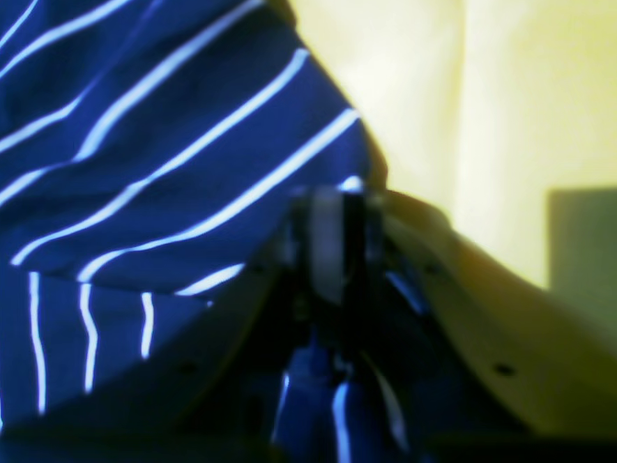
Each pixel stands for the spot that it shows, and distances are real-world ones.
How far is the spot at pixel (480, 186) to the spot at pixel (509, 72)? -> approx. 32 mm
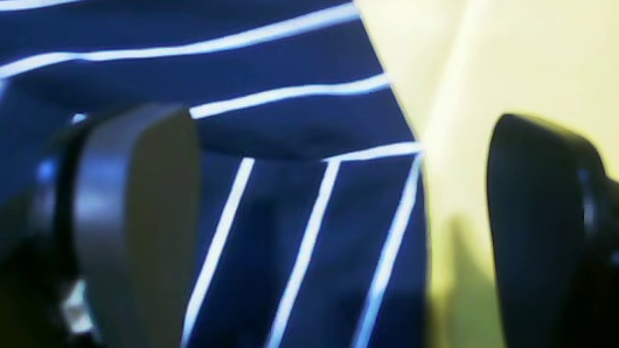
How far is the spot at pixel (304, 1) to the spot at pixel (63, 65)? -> approx. 82 mm
